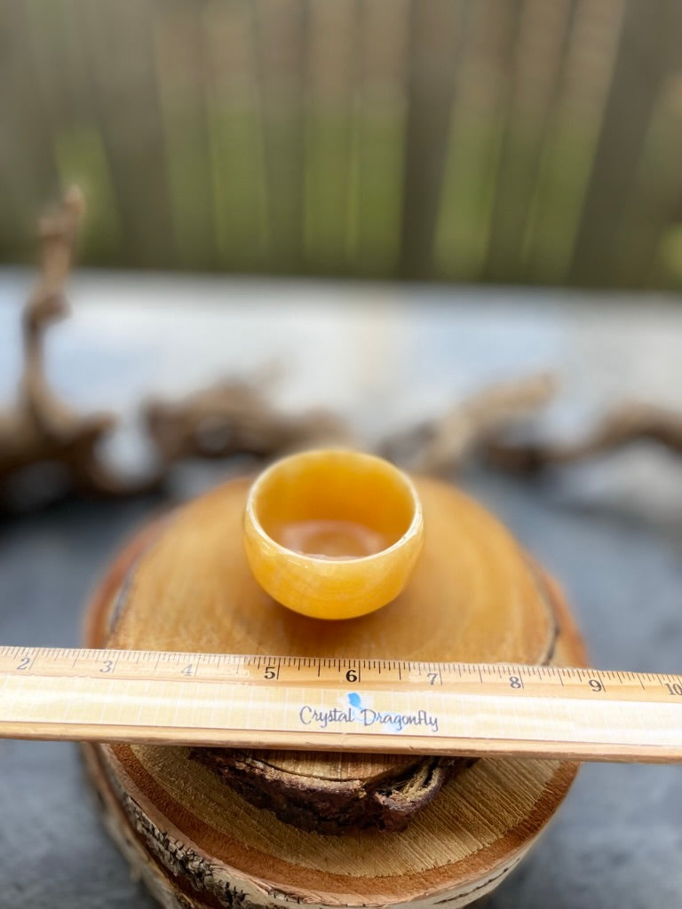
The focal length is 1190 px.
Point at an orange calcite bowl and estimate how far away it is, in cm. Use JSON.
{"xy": [333, 533], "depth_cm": 42.6}
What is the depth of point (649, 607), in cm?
52.3
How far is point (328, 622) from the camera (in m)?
0.391
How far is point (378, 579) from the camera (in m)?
0.377
